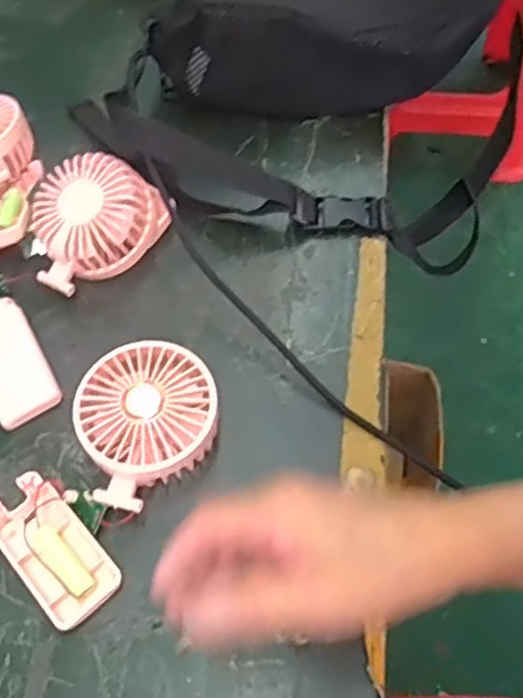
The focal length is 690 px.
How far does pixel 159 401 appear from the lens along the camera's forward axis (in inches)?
16.56

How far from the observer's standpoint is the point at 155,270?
51.7cm

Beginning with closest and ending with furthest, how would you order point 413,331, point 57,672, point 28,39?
point 57,672 → point 28,39 → point 413,331

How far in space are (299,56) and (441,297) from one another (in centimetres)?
90.0

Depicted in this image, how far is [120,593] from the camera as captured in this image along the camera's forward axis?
401 mm

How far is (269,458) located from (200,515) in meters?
0.130

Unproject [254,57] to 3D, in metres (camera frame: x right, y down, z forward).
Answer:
(-0.006, -0.233, 0.556)

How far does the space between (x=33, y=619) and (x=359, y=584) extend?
0.711 ft

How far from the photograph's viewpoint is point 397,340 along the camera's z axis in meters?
1.372

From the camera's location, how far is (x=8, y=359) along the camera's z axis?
471mm

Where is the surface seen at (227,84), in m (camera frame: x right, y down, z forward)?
(-0.029, -0.218, 0.573)

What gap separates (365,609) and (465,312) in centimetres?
117.6

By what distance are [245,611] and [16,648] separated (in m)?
0.178

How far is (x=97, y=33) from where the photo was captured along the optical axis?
658 millimetres

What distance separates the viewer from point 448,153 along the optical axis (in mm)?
1531

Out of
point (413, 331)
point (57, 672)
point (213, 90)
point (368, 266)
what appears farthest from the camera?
point (413, 331)

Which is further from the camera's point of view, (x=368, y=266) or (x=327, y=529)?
(x=368, y=266)

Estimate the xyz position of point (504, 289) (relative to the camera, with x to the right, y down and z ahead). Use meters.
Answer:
(0.485, -0.118, 1.418)

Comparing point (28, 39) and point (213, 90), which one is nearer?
point (213, 90)

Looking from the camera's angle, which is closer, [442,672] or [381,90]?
[381,90]

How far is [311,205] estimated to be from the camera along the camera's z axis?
534mm

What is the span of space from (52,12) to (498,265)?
104.4cm

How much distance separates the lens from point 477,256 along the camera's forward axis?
1456mm
